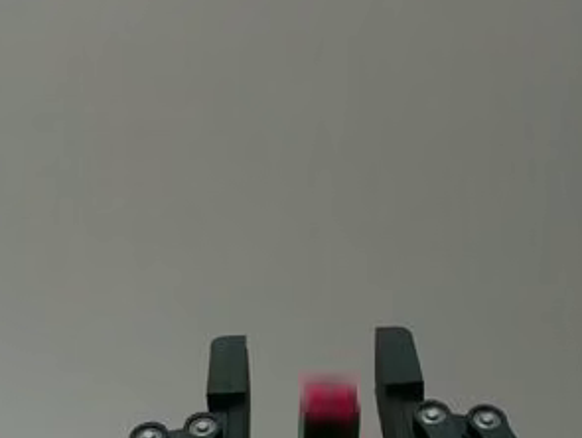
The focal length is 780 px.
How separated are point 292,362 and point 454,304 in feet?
0.316

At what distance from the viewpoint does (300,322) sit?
0.386m

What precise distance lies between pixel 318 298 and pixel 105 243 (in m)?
0.136

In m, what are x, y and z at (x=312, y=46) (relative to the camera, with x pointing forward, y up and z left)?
(0.335, 0.076, -0.010)

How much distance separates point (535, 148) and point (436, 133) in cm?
4.0

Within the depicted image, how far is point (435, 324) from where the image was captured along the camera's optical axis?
0.347 m

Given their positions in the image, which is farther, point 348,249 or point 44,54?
point 44,54

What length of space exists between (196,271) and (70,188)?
0.304 ft

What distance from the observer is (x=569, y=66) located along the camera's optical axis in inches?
11.08

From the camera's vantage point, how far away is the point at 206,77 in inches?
14.57

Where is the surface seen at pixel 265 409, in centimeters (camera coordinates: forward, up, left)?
(41.5, -9.7, 1.3)

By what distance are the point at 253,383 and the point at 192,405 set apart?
50 mm

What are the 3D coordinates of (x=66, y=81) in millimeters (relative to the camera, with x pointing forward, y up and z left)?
(417, 75, 122)

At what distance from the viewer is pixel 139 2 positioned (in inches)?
14.79

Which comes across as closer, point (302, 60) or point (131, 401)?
point (302, 60)

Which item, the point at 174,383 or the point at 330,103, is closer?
the point at 330,103

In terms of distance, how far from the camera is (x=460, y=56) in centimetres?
30.2

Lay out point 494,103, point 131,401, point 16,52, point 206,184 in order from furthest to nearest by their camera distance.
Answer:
point 131,401, point 16,52, point 206,184, point 494,103

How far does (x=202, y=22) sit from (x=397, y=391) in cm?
25.1

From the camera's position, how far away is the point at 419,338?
1.158ft

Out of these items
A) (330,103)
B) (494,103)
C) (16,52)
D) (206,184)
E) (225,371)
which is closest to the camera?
(225,371)

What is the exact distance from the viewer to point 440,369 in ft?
1.153

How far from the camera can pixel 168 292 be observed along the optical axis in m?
0.427
